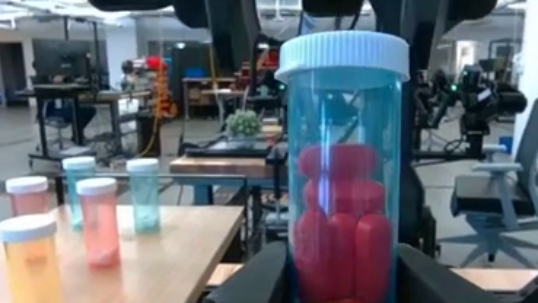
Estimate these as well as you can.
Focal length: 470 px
[request] Which of the yellow bottle @ [26, 232] or the blue bottle @ [344, 66] would a wiper moving downward from the image's top border reach sooner?
[reply] the blue bottle
[request] A rope from the camera is just long enough to reach the yellow bottle @ [26, 232]. Would it reach the blue bottle @ [344, 66] too?
[reply] yes
[request] If the arm drove the camera straight at either of the blue bottle @ [344, 66] or the yellow bottle @ [26, 232] at the same speed, which would leave more time to stop before impact?
[reply] the yellow bottle
[request] If an outpainting tool extended the scene outward past the yellow bottle @ [26, 232], away from the blue bottle @ [344, 66], which border would grow, left or right?
[reply] left
[request] Suppose the image is a map with north at the top. Is the yellow bottle @ [26, 232] north of the blue bottle @ [344, 66]?
[reply] no
